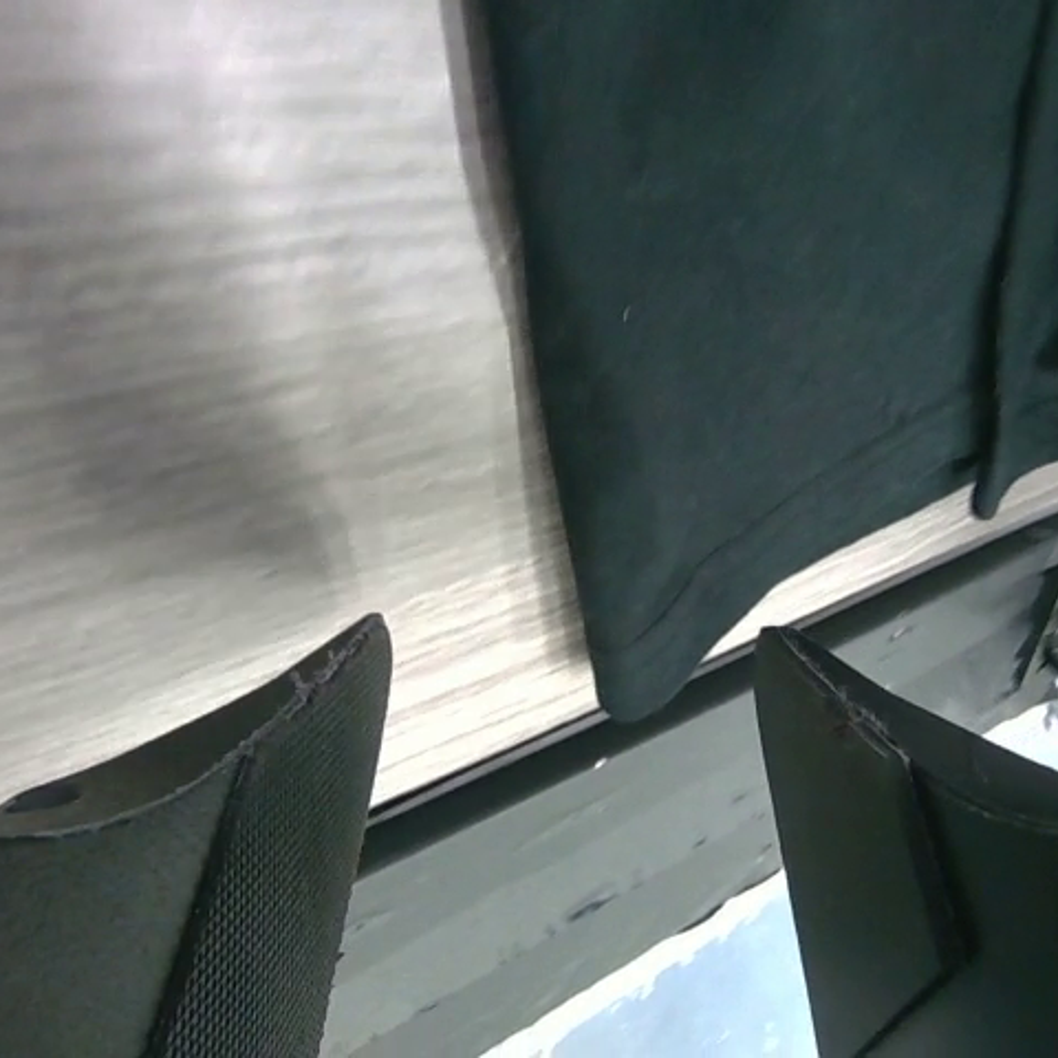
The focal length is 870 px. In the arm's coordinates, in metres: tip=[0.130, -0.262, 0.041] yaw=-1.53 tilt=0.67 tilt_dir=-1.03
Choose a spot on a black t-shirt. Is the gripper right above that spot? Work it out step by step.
Black t-shirt: pixel (812, 219)
Going straight down, the gripper lands at: (490, 557)
Offset right in the picture ≈ 0.074 m
Offset up in the picture ≈ 0.055 m
Picture right, in the arm's axes = (cos(yaw), sin(yaw)) = (cos(-1.53), sin(-1.53)) = (0.041, -0.999)
Picture up, in the arm's axes = (-sin(yaw), cos(yaw)) = (0.999, 0.041)
Move = offset right * picture right + offset up * picture up = 0.074 * (0.041, -0.999) + 0.055 * (0.999, 0.041) = (0.058, -0.072) m
New position = tip + move = (0.130, -0.262) + (0.058, -0.072) = (0.188, -0.334) m
Length of the move = sqrt(0.058^2 + (-0.072)^2) = 0.092 m
Lined up (within 0.02 m)? 0.092 >= 0.02, so no
